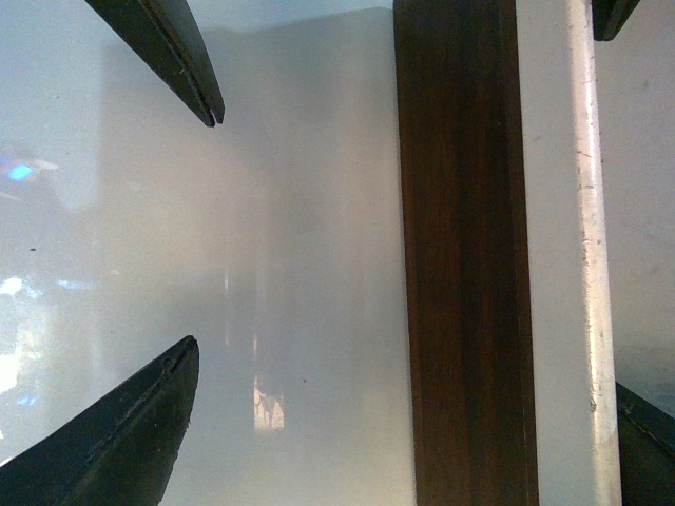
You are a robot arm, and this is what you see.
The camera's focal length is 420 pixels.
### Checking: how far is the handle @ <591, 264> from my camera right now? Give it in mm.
69 mm

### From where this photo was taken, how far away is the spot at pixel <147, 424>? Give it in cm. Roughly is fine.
8 cm

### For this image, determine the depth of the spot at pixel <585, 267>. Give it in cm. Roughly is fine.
7 cm

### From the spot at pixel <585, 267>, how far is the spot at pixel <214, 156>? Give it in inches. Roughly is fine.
8 in

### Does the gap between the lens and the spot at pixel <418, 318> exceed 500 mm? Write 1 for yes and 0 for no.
0

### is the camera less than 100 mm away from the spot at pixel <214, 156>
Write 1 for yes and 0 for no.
0

